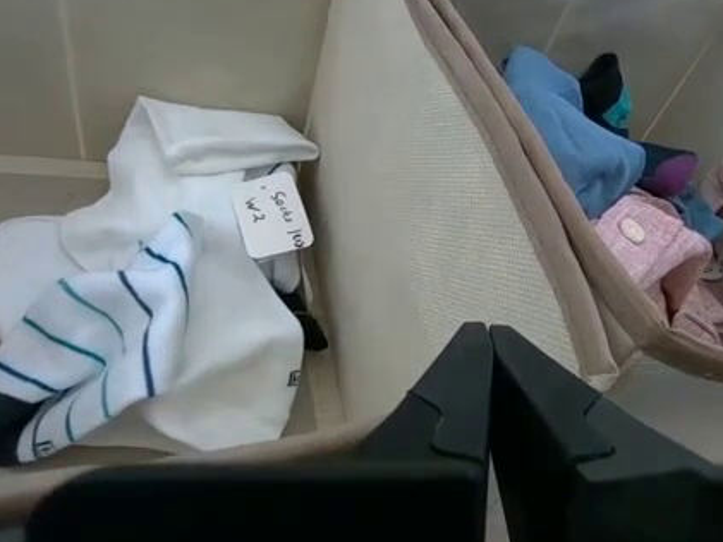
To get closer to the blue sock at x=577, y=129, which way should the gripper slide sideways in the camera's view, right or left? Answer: Right.
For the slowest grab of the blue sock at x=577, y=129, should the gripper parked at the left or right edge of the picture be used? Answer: Left.
